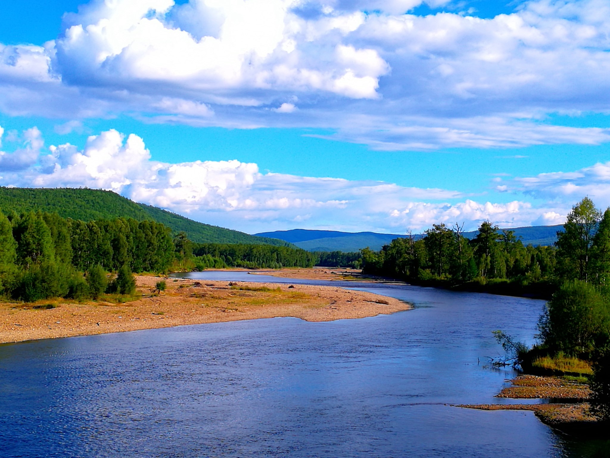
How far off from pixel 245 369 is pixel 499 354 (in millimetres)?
16735

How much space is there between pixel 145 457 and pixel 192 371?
11.7 m

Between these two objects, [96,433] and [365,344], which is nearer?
[96,433]

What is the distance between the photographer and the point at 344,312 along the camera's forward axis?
59.9 meters

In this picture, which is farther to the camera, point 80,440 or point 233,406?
point 233,406

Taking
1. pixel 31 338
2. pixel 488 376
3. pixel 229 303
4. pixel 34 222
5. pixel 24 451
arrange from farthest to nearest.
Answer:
pixel 34 222
pixel 229 303
pixel 31 338
pixel 488 376
pixel 24 451

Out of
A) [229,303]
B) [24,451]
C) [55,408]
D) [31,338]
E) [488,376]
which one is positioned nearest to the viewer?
[24,451]

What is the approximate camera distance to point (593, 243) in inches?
2537

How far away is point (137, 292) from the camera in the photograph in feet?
227

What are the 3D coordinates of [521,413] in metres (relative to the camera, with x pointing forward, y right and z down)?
(23.02, 9.31, 7.89)

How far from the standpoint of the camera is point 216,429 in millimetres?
20672

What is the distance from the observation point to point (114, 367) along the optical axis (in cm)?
3000

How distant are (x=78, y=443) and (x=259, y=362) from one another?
1420 cm

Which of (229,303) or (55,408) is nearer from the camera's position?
(55,408)

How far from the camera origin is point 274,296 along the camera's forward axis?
7662 centimetres

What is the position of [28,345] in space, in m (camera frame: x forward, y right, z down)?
(35.94, -18.51, 7.79)

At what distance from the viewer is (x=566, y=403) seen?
79.1 feet

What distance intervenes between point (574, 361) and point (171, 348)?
24.8m

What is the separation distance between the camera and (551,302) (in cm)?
3131

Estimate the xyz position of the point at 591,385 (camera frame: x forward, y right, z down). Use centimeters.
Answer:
(1992, 1065, 582)

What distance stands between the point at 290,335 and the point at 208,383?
53.4 ft

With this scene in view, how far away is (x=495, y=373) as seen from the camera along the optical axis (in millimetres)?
30219

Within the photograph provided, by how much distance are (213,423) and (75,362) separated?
1376 centimetres
